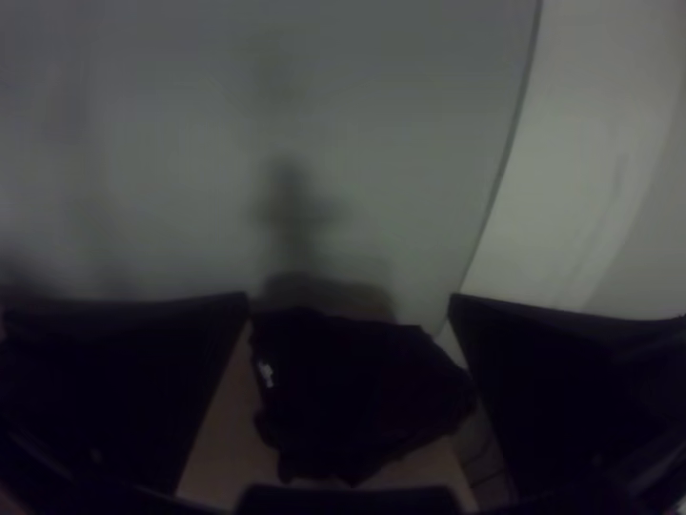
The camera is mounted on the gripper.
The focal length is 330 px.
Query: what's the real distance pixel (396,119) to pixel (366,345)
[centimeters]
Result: 42.6 centimeters
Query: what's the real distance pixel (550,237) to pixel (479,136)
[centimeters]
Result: 53.0 centimeters
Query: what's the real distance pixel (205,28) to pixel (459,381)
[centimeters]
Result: 68.6 centimeters
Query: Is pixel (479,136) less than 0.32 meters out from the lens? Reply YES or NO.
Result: NO
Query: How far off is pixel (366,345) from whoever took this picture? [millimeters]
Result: 472 millimeters
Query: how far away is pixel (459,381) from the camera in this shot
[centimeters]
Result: 42.5 centimeters
